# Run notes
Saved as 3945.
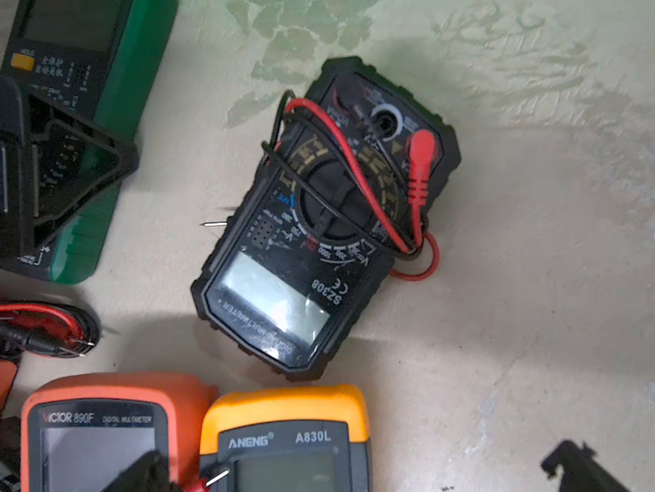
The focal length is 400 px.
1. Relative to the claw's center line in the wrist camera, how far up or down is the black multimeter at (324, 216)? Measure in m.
0.027 up
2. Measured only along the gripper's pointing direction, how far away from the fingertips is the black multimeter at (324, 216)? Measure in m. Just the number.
0.086
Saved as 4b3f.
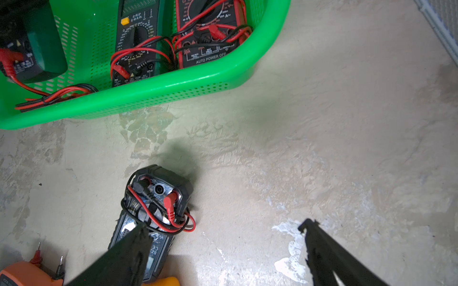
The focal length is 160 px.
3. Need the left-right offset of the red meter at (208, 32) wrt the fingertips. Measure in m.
0.024 to the left
